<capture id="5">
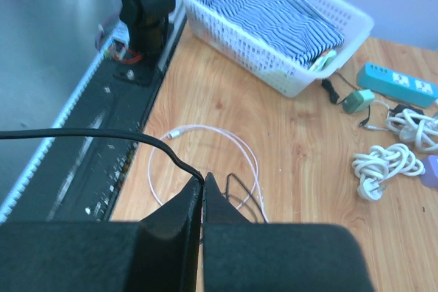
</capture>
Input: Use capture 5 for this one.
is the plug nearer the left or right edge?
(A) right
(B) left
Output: (A) right
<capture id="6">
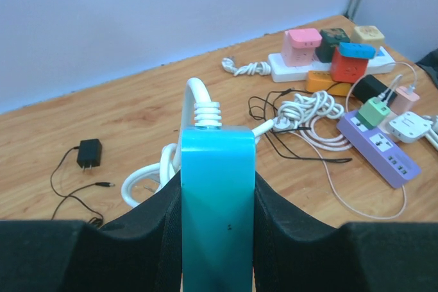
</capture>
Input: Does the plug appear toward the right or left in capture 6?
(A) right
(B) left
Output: (B) left
